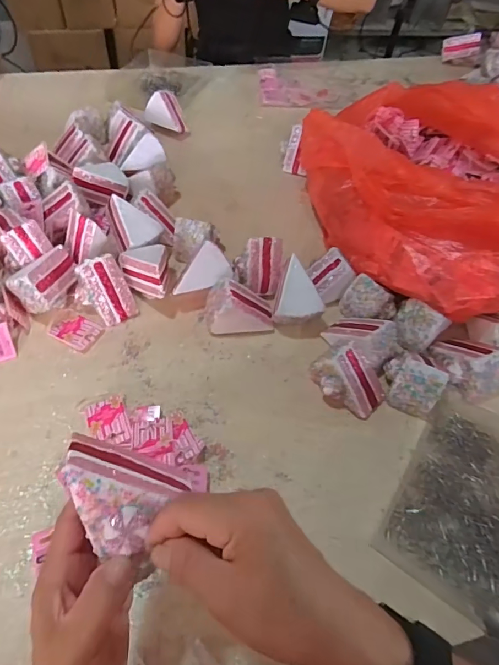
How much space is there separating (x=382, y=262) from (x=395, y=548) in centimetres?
34.9

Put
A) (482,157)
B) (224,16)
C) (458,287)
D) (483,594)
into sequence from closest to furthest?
(483,594), (458,287), (482,157), (224,16)

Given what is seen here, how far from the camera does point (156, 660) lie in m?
0.407

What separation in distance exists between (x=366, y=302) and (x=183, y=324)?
25.5 cm

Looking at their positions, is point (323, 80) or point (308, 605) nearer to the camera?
point (308, 605)

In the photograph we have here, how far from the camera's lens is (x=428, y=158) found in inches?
29.62

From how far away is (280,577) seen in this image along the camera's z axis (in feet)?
0.722

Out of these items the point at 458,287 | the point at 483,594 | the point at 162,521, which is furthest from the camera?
the point at 458,287

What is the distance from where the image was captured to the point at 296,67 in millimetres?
1161

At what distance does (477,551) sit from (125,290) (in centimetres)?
51.8

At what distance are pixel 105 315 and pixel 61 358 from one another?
80 mm

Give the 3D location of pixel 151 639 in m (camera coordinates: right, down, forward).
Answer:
(-0.090, 0.281, 0.416)

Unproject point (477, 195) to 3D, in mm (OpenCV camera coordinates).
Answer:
(295, -178, 572)

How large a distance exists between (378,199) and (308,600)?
52.4cm

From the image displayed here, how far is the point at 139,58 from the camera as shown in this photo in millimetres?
1118

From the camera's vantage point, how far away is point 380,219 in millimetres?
608

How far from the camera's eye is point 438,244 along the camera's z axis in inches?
22.69

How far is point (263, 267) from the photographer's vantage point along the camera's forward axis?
2.044 ft

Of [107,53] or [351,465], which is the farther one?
[107,53]

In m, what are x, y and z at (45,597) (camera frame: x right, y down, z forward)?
(-0.122, 0.158, 0.268)

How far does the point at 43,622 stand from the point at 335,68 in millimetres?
1371

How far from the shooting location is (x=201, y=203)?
0.817m

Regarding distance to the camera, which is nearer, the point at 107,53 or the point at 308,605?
the point at 308,605
